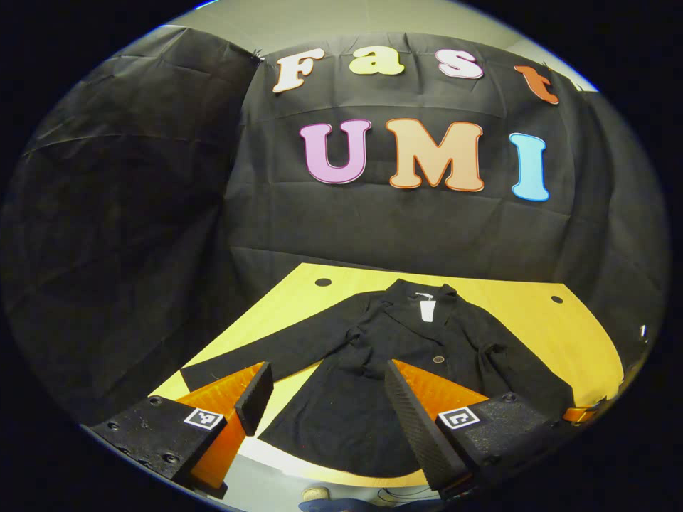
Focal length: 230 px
Prompt: closer to camera: the small button at pixel (439,360) or the white tag at pixel (426,310)?
Response: the small button

Prompt: closer to camera: the point at (392,108) or the black jacket at pixel (403,348)?
Response: the black jacket at pixel (403,348)

Prompt: closer to camera: the point at (392,335) or the point at (284,209)?
Response: the point at (392,335)

Prompt: closer to camera: the point at (246,323) or the point at (359,256)?
Response: the point at (246,323)

Prompt: closer to camera: the point at (316,246) or the point at (518,226)?
Response: the point at (518,226)

Prompt: Now find how far the white tag at pixel (426,310) is from the small button at pixel (439,360). (Unit: inches) A rough figure will do. Say it as you would aloud.
Response: seven inches

